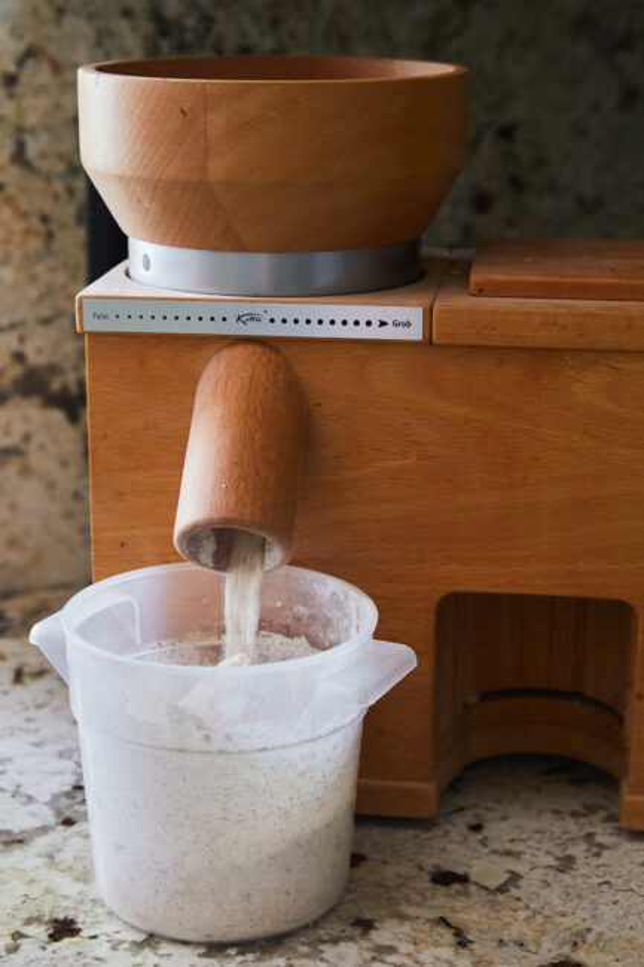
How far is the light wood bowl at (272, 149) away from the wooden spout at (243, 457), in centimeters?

They're about 13.1 centimeters apart.

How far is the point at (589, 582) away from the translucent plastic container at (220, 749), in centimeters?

They're about 19.8 centimeters apart.

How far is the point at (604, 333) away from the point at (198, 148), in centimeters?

They're about 19.2 centimeters apart.

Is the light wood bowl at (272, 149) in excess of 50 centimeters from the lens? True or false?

True

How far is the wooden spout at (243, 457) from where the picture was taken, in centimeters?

Approximately 86.7 centimeters.

